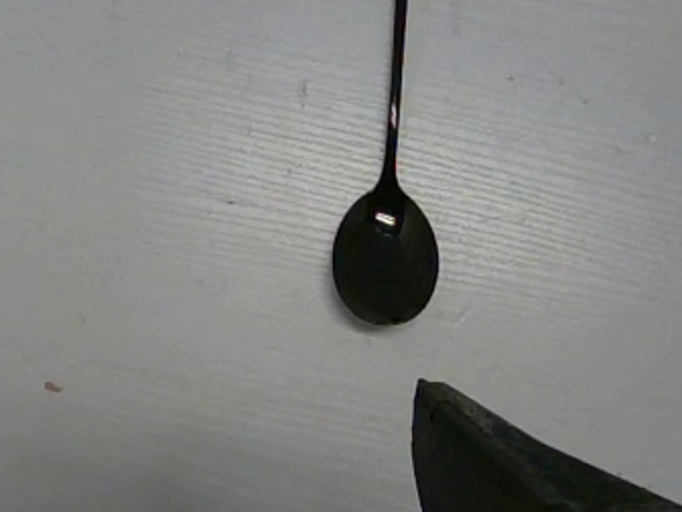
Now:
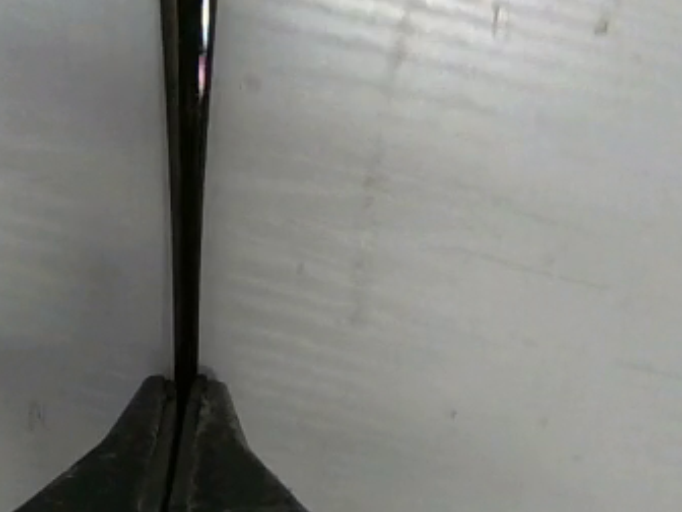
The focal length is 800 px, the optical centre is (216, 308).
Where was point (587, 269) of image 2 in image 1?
out of view
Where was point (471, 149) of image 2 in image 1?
out of view
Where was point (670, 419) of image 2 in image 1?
[628, 75]
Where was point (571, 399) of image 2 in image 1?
[570, 66]
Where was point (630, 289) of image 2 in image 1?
[586, 7]
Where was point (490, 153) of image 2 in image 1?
out of view
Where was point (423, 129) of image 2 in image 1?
out of view
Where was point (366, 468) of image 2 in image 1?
[469, 111]
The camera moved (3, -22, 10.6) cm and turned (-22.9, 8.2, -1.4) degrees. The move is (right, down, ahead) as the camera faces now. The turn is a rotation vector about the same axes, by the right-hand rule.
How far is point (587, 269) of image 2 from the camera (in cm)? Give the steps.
Match in image 1: out of view, so can't triangulate
Estimated depth ≈ 14.2 cm
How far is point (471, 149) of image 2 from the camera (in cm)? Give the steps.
Match in image 1: out of view, so can't triangulate
Estimated depth ≈ 13.3 cm
